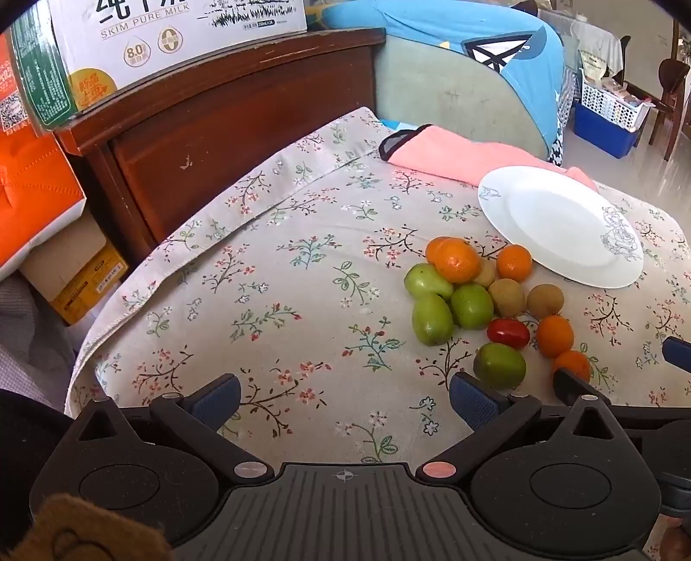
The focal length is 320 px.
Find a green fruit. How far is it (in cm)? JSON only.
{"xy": [432, 320], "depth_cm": 20.2}
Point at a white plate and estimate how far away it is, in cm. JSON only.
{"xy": [572, 230], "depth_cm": 27.6}
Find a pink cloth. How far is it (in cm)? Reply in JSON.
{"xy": [435, 150], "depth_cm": 35.6}
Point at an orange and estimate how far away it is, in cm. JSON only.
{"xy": [553, 334], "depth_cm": 18.3}
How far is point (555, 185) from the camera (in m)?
0.323
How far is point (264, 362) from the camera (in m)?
0.215
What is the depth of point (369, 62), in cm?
43.5
